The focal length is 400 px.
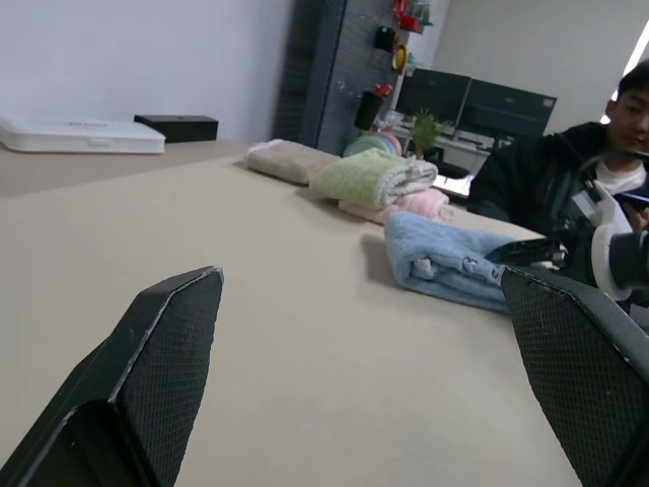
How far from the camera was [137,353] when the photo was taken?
62 mm

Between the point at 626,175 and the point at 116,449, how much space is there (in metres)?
1.115

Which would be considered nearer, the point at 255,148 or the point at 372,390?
the point at 372,390

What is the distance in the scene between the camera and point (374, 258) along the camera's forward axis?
412 millimetres

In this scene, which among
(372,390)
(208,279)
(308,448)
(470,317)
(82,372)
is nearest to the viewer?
(82,372)

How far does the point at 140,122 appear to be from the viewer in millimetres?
640

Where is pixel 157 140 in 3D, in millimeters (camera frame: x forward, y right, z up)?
(594, -249, 157)

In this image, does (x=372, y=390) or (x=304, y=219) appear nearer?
(x=372, y=390)

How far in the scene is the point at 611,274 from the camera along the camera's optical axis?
0.303 meters

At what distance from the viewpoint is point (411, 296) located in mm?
348

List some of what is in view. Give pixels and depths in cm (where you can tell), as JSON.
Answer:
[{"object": "person", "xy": [597, 149]}, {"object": "towel", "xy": [446, 259], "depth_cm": 35.0}]

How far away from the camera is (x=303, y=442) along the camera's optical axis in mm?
176

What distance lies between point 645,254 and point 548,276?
0.932ft

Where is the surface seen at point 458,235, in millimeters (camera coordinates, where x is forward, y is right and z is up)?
(413, 140, 10)

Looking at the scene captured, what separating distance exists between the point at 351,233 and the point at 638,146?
813mm

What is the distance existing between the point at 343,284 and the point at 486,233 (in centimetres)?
18.6

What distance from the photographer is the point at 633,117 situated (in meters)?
0.866

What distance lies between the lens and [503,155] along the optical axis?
3.703 ft
